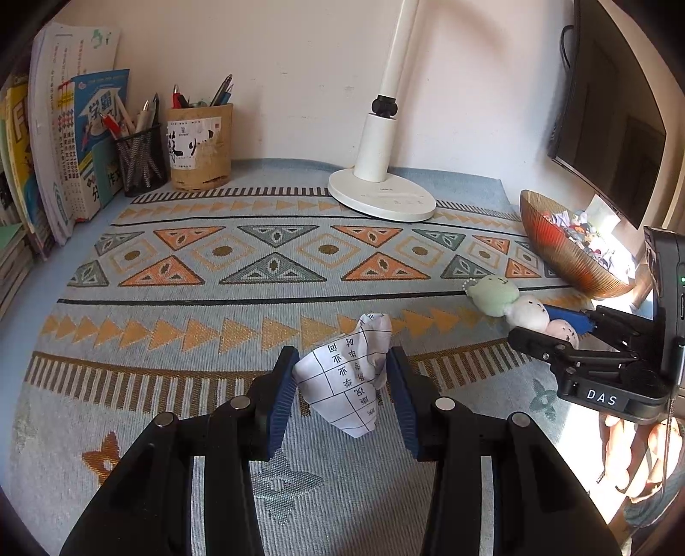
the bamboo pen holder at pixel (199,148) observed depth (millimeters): 271
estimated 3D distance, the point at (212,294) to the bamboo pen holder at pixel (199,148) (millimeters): 220
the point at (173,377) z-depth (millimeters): 130
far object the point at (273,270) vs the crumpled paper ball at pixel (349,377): point at (273,270)
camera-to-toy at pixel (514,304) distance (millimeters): 177
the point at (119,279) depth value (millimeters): 175
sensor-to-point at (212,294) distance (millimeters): 185
